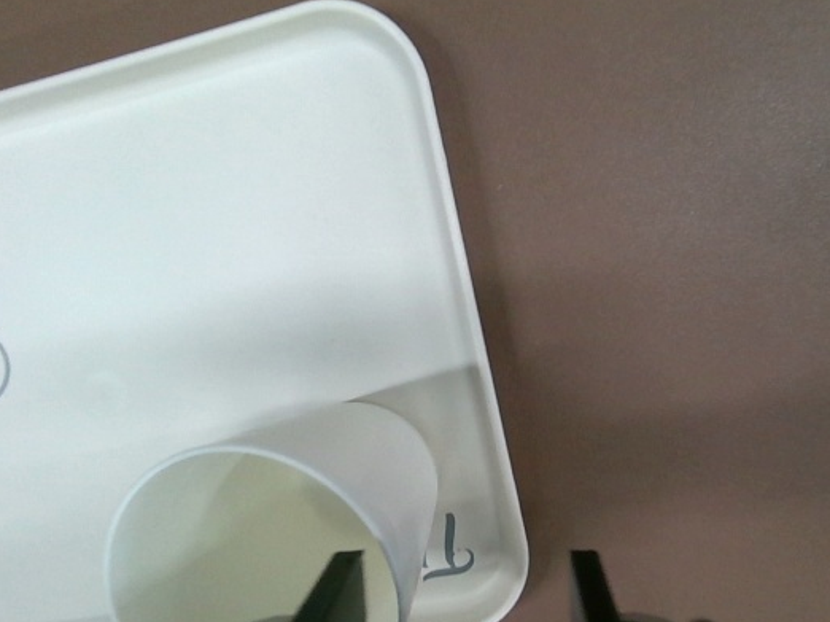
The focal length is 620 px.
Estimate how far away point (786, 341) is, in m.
0.20
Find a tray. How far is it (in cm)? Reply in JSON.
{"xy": [229, 252], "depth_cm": 21.7}
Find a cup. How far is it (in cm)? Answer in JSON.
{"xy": [221, 541], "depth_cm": 18.5}
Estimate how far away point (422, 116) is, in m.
0.20
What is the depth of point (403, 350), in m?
0.22
